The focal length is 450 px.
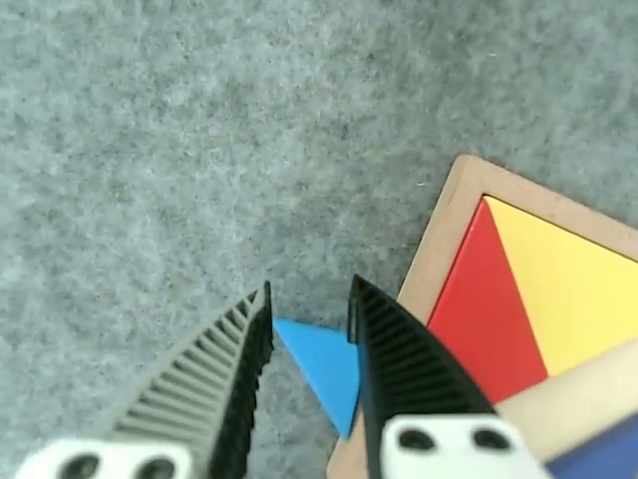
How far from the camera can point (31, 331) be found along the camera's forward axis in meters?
0.14

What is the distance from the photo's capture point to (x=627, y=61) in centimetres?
16.3

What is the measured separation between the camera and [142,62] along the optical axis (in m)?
0.14

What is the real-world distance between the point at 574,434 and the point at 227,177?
15.6 cm

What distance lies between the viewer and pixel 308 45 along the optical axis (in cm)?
14.9

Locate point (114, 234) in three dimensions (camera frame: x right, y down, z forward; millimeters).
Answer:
(-65, -2, 144)

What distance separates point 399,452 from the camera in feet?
0.24

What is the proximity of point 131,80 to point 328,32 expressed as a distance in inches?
2.56

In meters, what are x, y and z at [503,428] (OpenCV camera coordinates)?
(0.031, 0.032, 0.076)

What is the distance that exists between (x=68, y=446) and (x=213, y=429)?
0.02m

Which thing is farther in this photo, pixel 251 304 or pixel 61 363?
pixel 61 363

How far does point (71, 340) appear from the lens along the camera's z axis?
0.14m

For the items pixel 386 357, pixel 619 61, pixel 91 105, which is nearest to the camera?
pixel 386 357

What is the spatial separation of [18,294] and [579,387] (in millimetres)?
195

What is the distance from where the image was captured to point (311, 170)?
0.15 m

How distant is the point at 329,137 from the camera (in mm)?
151

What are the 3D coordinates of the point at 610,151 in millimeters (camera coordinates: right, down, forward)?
(107, -33, 164)

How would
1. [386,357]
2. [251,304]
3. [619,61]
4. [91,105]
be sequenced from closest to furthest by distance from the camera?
[386,357], [251,304], [91,105], [619,61]

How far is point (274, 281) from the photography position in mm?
151

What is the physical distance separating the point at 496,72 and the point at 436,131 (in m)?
0.03

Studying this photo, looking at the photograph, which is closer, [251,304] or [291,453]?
[251,304]

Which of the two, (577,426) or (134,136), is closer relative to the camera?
(134,136)

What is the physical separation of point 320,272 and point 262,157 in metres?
0.04
